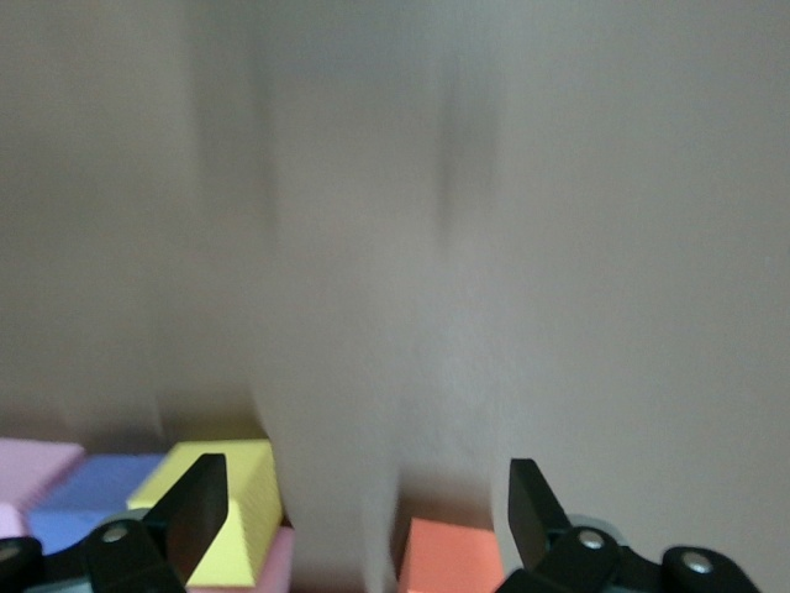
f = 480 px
Do we move right or left to line up with the orange block?
Right
I need the approach-axis distance from the fingertips to the orange block.
5.0 inches
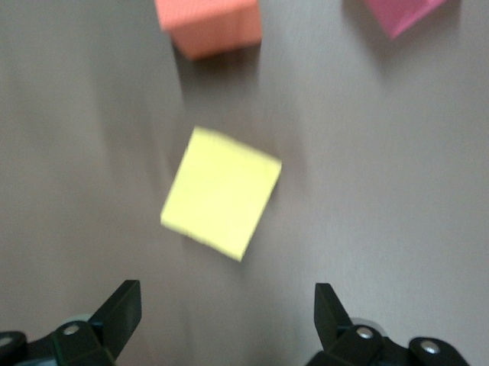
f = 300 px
Do we move right or left to line up with the pink block seen at (x=396, y=15)?
Right
I need the approach-axis distance from the fingertips to the pink block seen at (x=396, y=15).
1.9 inches
